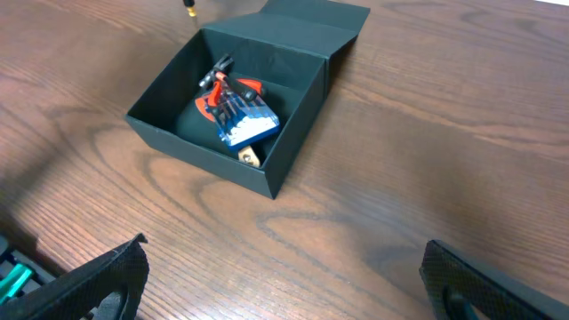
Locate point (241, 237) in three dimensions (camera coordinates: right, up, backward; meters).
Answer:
(-0.048, -0.095, -0.345)

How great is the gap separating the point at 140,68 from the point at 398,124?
1.444 ft

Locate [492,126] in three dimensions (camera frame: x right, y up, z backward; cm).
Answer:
(29.1, 4.4, -39.4)

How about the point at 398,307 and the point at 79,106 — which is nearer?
the point at 398,307

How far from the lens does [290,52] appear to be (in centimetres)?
38.9

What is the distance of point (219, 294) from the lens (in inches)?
12.41

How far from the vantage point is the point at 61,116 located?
466 millimetres

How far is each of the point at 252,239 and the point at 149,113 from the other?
216mm

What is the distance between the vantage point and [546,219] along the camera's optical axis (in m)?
0.327

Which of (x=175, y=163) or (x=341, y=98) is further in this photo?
(x=341, y=98)

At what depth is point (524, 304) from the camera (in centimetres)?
6.0

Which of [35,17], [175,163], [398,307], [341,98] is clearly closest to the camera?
[398,307]

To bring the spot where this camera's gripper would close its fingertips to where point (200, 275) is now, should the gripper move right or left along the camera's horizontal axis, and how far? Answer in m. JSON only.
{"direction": "left", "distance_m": 0.092}

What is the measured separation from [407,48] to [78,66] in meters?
0.587

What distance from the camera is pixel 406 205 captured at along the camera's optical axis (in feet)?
1.142

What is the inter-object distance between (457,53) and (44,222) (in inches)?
25.92

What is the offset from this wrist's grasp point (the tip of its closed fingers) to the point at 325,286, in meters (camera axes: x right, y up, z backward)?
(0.048, -0.104, -0.216)

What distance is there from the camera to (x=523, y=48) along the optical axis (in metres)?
0.463

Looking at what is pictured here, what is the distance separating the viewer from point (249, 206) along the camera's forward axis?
0.363 m

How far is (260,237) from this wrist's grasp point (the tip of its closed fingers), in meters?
0.256

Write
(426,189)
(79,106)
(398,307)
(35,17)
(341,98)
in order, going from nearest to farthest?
(398,307)
(426,189)
(341,98)
(79,106)
(35,17)

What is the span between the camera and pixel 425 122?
0.406m

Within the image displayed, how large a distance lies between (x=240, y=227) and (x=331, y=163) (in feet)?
0.470

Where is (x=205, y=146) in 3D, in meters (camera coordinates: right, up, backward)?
(-0.108, 0.018, -0.411)

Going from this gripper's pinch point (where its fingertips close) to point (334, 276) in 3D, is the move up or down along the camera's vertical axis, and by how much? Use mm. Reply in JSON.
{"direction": "down", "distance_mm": 94}

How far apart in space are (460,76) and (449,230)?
0.254 m
